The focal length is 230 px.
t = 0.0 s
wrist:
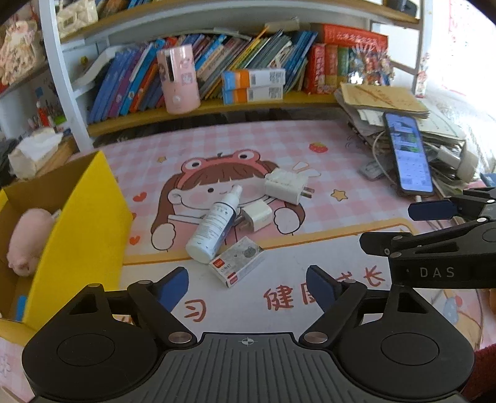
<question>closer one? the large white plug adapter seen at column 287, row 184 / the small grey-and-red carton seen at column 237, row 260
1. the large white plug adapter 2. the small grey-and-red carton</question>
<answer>2</answer>
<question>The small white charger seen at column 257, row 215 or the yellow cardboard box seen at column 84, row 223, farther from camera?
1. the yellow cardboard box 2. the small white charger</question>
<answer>2</answer>
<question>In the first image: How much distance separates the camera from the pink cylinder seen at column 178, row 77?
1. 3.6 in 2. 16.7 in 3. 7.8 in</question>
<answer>2</answer>
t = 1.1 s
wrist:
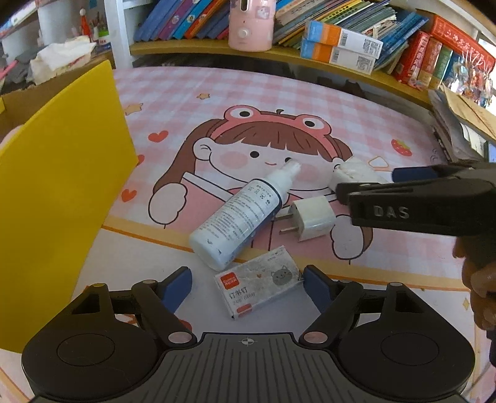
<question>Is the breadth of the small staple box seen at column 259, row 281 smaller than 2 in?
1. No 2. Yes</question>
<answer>2</answer>
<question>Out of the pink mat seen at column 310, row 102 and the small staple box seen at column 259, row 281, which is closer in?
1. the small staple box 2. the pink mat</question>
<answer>1</answer>
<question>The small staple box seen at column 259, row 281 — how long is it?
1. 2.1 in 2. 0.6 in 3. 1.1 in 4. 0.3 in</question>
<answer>1</answer>
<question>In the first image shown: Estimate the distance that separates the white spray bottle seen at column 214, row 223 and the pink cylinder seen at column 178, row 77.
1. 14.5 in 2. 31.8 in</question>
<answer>1</answer>
